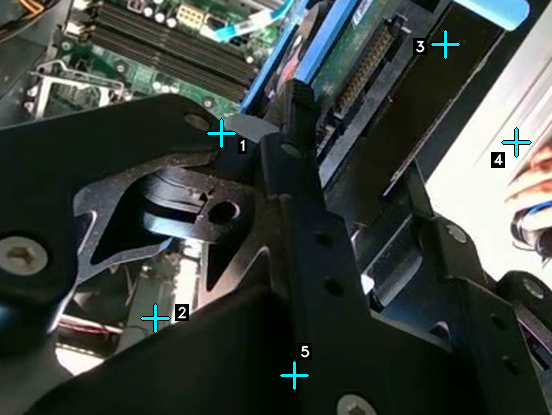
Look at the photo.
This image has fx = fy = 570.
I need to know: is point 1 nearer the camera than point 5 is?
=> No
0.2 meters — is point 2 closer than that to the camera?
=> No
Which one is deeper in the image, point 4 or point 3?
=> I'd go with point 4.
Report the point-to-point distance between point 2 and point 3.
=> 0.396 meters or so.
